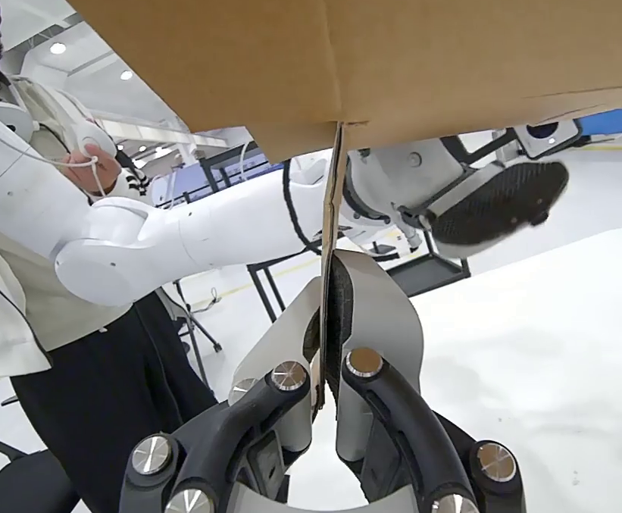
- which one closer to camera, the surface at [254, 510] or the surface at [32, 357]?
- The surface at [254, 510].
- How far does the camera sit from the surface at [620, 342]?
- 34.1 centimeters.
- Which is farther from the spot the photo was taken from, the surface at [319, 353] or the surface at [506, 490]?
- The surface at [319, 353].
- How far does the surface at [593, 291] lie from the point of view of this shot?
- 43.3 centimeters.
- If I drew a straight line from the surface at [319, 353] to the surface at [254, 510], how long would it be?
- 5.2 centimeters.
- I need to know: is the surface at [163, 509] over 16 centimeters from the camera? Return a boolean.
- False
